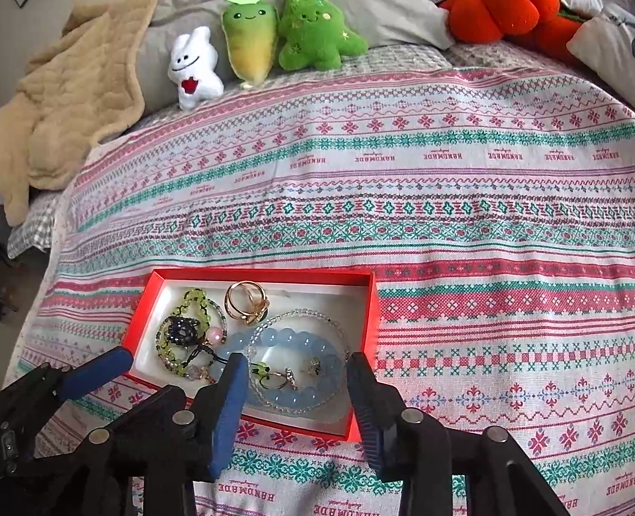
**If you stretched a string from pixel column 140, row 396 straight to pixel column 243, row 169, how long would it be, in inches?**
10.9 in

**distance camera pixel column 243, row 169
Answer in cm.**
34.2 cm

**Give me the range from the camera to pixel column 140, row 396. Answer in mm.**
206 mm

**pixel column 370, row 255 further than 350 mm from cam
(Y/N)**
N

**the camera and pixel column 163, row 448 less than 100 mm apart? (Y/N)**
Y

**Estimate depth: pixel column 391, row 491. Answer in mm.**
130 mm

